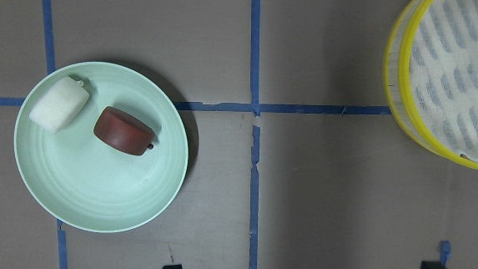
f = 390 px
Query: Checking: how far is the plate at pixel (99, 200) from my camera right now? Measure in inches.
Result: The depth is 18.8 in.
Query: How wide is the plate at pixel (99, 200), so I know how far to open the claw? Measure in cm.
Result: Something like 20.1 cm.
